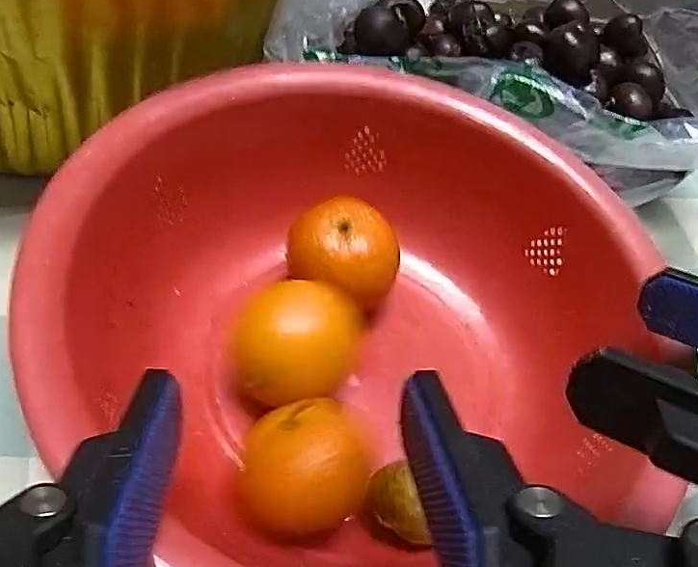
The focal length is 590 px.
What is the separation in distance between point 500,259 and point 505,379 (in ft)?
0.15

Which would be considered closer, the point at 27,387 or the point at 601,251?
the point at 27,387

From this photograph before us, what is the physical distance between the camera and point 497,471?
0.09 m

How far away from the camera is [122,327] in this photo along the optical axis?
0.16 metres

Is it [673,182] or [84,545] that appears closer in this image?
[84,545]

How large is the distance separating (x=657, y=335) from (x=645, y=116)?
0.580ft

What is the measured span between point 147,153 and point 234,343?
6.4 centimetres

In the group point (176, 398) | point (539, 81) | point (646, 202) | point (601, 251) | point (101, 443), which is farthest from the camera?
point (646, 202)

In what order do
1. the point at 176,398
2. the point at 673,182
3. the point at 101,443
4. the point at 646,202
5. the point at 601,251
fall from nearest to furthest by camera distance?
the point at 101,443
the point at 176,398
the point at 601,251
the point at 673,182
the point at 646,202

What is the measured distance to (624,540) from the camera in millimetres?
78

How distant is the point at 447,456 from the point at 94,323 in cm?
9.8

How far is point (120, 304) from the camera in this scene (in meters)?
0.16

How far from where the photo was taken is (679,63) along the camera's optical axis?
0.921 feet

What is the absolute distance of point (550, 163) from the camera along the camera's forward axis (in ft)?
0.68

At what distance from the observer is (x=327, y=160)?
0.731 feet

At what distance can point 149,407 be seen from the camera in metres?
0.10

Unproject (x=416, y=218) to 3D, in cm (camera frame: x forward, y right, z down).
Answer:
(23.4, 2.7, -2.6)

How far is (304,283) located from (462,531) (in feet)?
0.35

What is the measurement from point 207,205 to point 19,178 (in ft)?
0.31

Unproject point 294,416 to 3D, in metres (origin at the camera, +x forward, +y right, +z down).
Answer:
(0.156, -0.014, 0.036)

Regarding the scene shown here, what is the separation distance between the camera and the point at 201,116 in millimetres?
186

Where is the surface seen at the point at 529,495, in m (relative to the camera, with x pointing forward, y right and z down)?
(0.083, 0.027, 0.032)

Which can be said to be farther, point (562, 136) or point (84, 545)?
point (562, 136)
